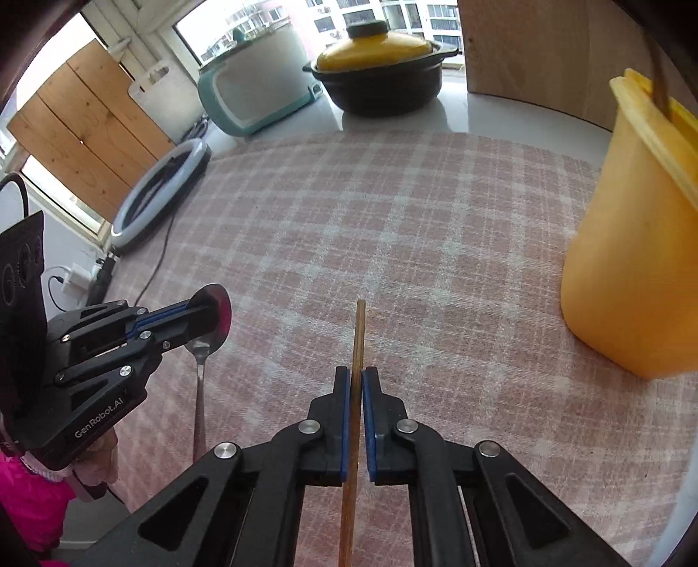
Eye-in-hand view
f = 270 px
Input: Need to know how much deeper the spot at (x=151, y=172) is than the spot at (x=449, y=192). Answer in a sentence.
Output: Taking the spot at (x=449, y=192) as the reference, the spot at (x=151, y=172) is farther away by 21.3 centimeters.
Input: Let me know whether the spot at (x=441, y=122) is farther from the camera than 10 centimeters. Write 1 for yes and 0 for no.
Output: 1
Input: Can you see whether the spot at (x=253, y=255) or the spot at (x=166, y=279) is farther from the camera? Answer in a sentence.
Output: Between the spot at (x=166, y=279) and the spot at (x=253, y=255), the one that lies farther from the camera is the spot at (x=166, y=279).
